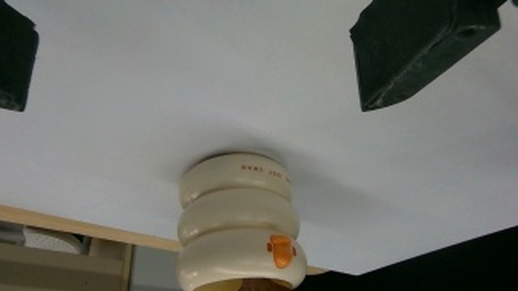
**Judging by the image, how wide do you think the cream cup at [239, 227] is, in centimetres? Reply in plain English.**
My estimate is 9.5 centimetres.

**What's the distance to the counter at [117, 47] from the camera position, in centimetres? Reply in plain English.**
Estimated at 20.4 centimetres.

